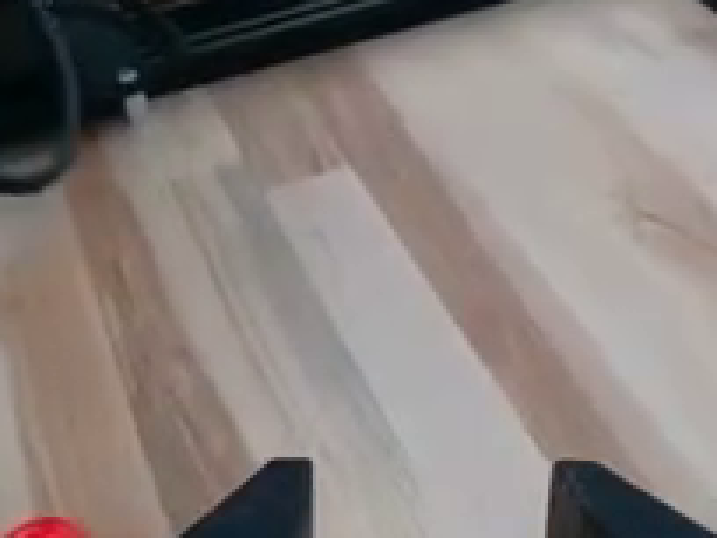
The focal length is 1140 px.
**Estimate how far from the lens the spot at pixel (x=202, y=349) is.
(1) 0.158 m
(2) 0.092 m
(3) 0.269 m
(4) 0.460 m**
4

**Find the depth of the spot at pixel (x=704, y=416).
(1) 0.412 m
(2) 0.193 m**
1

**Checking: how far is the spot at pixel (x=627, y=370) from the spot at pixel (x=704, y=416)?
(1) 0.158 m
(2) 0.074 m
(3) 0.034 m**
3

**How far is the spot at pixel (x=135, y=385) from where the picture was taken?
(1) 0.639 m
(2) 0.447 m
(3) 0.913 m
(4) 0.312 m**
2

